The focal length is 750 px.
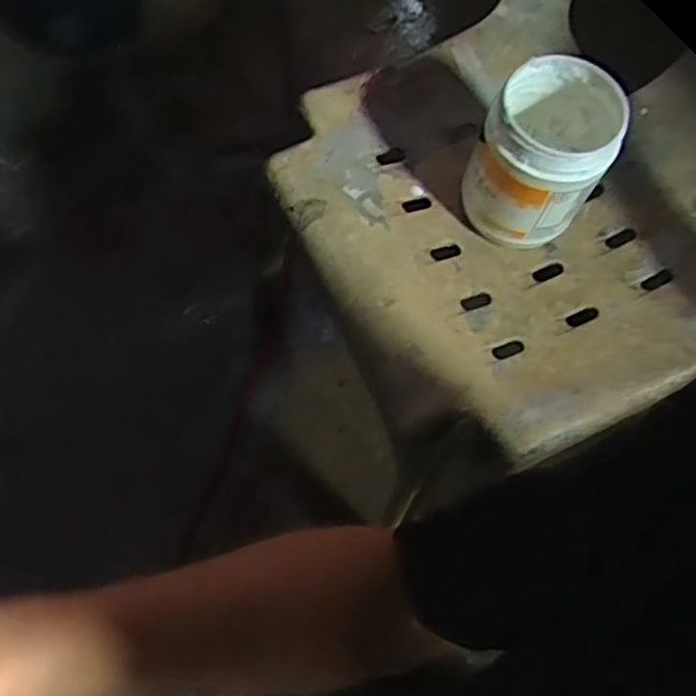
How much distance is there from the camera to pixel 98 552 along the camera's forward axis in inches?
39.66

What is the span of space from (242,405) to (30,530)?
0.325 meters

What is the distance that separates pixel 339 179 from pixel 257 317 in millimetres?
417

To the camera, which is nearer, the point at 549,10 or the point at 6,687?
the point at 6,687

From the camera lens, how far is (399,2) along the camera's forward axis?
122.6 cm

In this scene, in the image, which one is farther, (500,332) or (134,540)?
(134,540)

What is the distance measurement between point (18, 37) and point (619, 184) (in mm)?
1126

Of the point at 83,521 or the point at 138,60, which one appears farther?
the point at 138,60

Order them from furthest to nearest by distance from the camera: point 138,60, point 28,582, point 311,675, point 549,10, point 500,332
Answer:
point 138,60 → point 28,582 → point 549,10 → point 500,332 → point 311,675

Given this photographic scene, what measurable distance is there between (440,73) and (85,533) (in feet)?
2.426

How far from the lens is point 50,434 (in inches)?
39.12

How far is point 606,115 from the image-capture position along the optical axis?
58.1cm

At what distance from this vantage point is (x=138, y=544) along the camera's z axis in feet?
3.351

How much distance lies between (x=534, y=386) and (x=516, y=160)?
173mm

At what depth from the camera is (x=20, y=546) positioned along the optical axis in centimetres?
98.7

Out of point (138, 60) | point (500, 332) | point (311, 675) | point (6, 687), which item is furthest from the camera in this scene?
point (138, 60)

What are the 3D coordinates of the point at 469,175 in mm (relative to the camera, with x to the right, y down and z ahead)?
(100, -141, 616)

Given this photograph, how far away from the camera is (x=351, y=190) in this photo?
631mm

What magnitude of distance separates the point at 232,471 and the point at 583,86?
26.13 inches

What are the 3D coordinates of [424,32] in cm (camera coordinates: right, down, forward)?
(11.9, -48.9, 116.3)

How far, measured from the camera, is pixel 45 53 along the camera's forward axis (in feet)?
4.378

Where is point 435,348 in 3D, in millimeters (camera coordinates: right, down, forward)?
(68, 1, 588)

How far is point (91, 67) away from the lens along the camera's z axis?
135.3 cm
